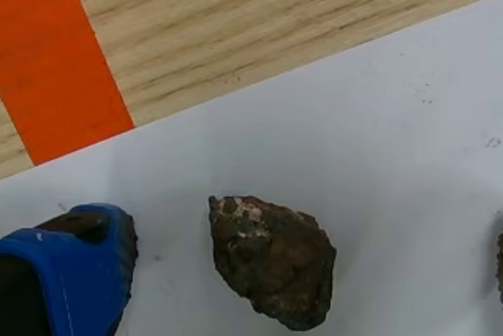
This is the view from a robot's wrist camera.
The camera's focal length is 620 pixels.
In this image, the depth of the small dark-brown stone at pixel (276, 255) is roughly 10 cm.
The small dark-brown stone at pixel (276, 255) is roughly 2 cm across.
